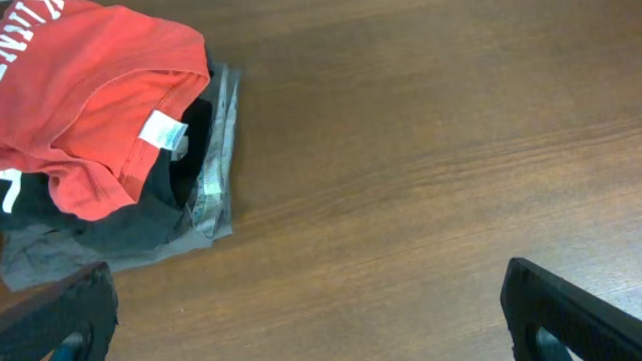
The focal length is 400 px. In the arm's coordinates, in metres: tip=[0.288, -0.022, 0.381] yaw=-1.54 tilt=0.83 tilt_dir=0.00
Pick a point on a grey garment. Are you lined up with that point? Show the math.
Grey garment: pixel (104, 241)
Spot straight below the gripper: (298, 291)
Error right in the picture: about -0.190 m
Error up in the picture: about 0.042 m
Picture right, in the arm's axes = (cos(yaw), sin(yaw)) = (cos(-1.54), sin(-1.54)) = (0.031, -1.000)
Picture up, in the arm's axes = (-sin(yaw), cos(yaw)) = (1.000, 0.031)
Move = error right * picture right + error up * picture up = -0.190 * (0.031, -1.000) + 0.042 * (1.000, 0.031) = (0.036, 0.191) m
Target = tip + move = (0.288, -0.022) + (0.036, 0.191) = (0.324, 0.169) m
Length of the move = sqrt(0.036^2 + 0.191^2) = 0.194 m
Lined up (within 0.02 m)? 0.194 >= 0.02, so no
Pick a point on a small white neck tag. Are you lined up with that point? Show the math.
Small white neck tag: pixel (161, 133)
Spot straight below the gripper: (298, 291)
Error right in the picture: about -0.139 m
Error up in the picture: about 0.143 m
Picture right, in the arm's axes = (cos(yaw), sin(yaw)) = (cos(-1.54), sin(-1.54)) = (0.031, -1.000)
Picture up, in the arm's axes = (-sin(yaw), cos(yaw)) = (1.000, 0.031)
Move = error right * picture right + error up * picture up = -0.139 * (0.031, -1.000) + 0.143 * (1.000, 0.031) = (0.139, 0.143) m
Target = tip + move = (0.288, -0.022) + (0.139, 0.143) = (0.427, 0.121) m
Length of the move = sqrt(0.139^2 + 0.143^2) = 0.199 m
Lined up (within 0.02 m)? 0.199 >= 0.02, so no
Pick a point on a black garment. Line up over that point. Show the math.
Black garment: pixel (177, 170)
Spot straight below the gripper: (298, 291)
Error right in the picture: about -0.141 m
Error up in the picture: about 0.128 m
Picture right, in the arm's axes = (cos(yaw), sin(yaw)) = (cos(-1.54), sin(-1.54)) = (0.031, -1.000)
Picture up, in the arm's axes = (-sin(yaw), cos(yaw)) = (1.000, 0.031)
Move = error right * picture right + error up * picture up = -0.141 * (0.031, -1.000) + 0.128 * (1.000, 0.031) = (0.124, 0.145) m
Target = tip + move = (0.288, -0.022) + (0.124, 0.145) = (0.412, 0.123) m
Length of the move = sqrt(0.124^2 + 0.145^2) = 0.191 m
Lined up to begin with (within 0.02 m)? 0.191 >= 0.02, so no
